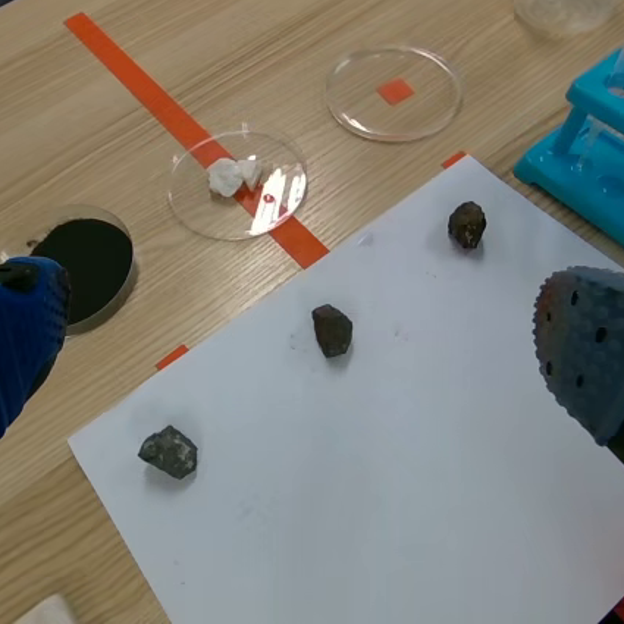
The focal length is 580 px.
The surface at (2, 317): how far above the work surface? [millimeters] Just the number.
212
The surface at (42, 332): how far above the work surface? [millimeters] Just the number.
200
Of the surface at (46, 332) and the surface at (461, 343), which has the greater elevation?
surface at (46, 332)
